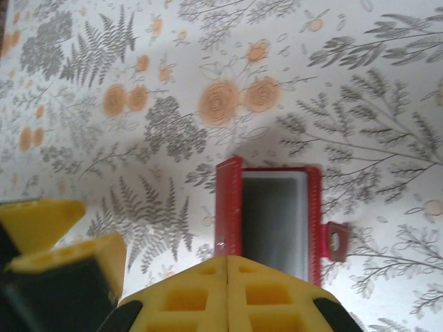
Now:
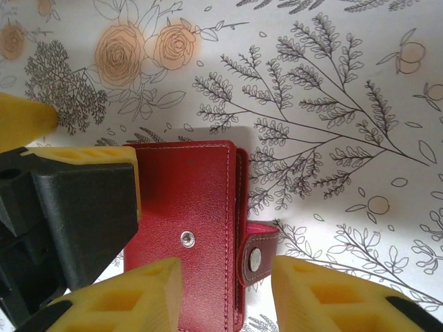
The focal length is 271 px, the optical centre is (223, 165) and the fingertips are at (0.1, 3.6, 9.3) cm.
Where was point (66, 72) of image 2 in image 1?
[176, 117]
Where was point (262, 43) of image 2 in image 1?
[328, 90]
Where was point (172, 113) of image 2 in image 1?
[258, 143]
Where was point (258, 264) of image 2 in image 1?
[337, 246]
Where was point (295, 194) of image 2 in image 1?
[361, 201]
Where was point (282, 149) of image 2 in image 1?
[348, 166]
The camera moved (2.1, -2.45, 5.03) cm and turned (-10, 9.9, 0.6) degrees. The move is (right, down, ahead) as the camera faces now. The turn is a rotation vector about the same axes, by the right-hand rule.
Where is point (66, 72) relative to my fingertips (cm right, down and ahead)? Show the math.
In image 1: (176, 117)
Lens distortion: small
Without the rotation = (176, 117) rotated by (10, -9.9, -0.6) degrees = (121, 63)
Shift in x = 121 - 66 = 55 px
Pixels from centre = 121 - 223 = -102 px
Depth = (focal length * move right - pixels from centre * move ahead) / shift = (271 * 2.1 - (-102) * 5.03) / 55 = (569.1 - (-513.06)) / 55 = 1082.16 / 55 = 19.7 cm
Right of the camera: about -11.6 cm
Down from the camera: about -6.9 cm
From the fingertips = (right, down, depth) - fingertips = (-11.6, -6.9, 19.7) - (0.1, 3.6, 9.3) = (-11.7, -10.5, 10.4) cm
Would the fingertips close on that exact spot? no
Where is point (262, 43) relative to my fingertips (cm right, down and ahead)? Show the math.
In image 1: (328, 90)
Lens distortion: small
Without the rotation = (328, 90) rotated by (10, -9.9, -0.6) degrees = (281, 40)
Shift in x = 281 - 262 = 19 px
Pixels from centre = 281 - 223 = 58 px
Depth = (focal length * move right - pixels from centre * move ahead) / shift = (271 * 2.1 - 58 * 5.03) / 19 = (569.1 - 291.74) / 19 = 277.36 / 19 = 14.6 cm
Right of the camera = (x - centre x) * depth / focal length = (262 - 223) * 14.6 / 271 = 2.1 cm
Down from the camera = (y - centre y) * depth / focal length = (43 - 165) * 14.6 / 271 = -6.6 cm
From the fingertips = (right, down, depth) - fingertips = (2.1, -6.6, 14.6) - (0.1, 3.6, 9.3) = (2.0, -10.2, 5.3) cm
Would the fingertips close on that exact spot? no
